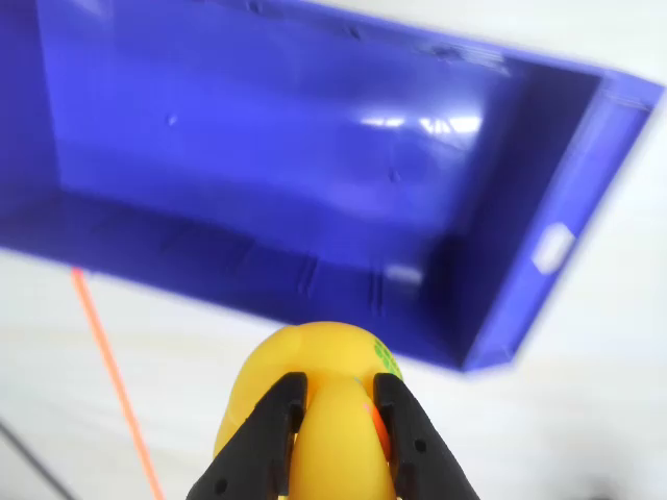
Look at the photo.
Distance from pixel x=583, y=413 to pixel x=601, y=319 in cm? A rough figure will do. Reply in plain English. The real-world distance between pixel x=601, y=319 and pixel x=583, y=413 is approximately 6 cm.
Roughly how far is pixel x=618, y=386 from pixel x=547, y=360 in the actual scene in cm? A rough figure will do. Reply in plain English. Pixel x=618, y=386 and pixel x=547, y=360 sit about 4 cm from each other.
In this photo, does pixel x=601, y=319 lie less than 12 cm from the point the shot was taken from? no
